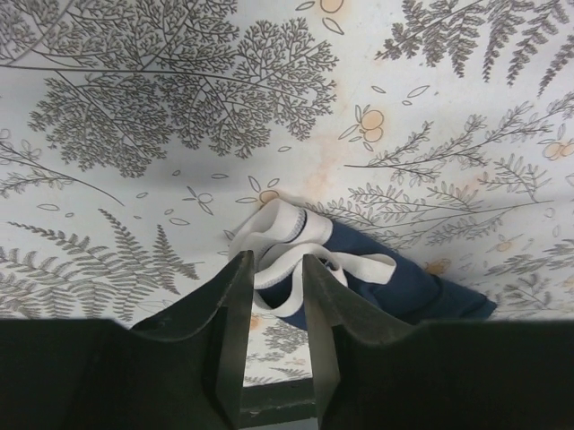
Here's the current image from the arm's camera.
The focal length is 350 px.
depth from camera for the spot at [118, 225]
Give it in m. approximately 0.177 m
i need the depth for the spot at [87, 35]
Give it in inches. approximately 4.6 in
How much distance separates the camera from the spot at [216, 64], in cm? approximately 13.0 cm
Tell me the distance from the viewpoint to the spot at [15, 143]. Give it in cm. approximately 14.0 cm
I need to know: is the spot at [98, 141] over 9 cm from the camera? yes
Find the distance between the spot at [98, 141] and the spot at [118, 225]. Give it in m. approximately 0.048 m
